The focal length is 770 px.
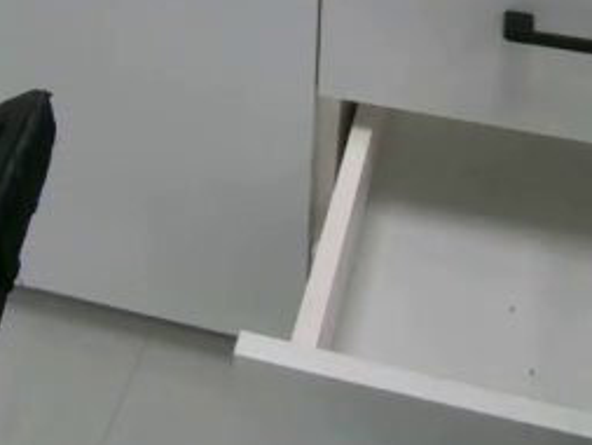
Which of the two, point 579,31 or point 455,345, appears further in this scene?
point 455,345

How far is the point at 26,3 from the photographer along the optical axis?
24.37 inches

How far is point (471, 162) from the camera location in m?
0.80

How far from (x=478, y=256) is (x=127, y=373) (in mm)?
522

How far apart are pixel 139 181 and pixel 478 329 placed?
359 millimetres

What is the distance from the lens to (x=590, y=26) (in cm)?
51.6

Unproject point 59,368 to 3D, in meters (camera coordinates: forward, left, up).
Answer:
(1.033, 0.317, -0.194)

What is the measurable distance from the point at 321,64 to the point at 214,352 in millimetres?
552

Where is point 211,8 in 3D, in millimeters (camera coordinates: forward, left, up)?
(579, 66, 168)

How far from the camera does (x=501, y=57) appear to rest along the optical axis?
0.55 meters

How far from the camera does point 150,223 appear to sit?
81.3cm

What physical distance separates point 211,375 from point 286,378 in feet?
1.90

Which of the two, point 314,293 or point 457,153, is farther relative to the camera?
point 457,153

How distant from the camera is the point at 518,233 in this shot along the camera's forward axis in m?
0.75

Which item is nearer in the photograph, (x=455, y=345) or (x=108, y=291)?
(x=455, y=345)

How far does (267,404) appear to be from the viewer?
19.38 inches

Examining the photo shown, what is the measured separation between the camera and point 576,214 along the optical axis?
0.76m

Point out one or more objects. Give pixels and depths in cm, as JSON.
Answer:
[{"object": "open drawer", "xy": [506, 291], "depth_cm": 71.4}]
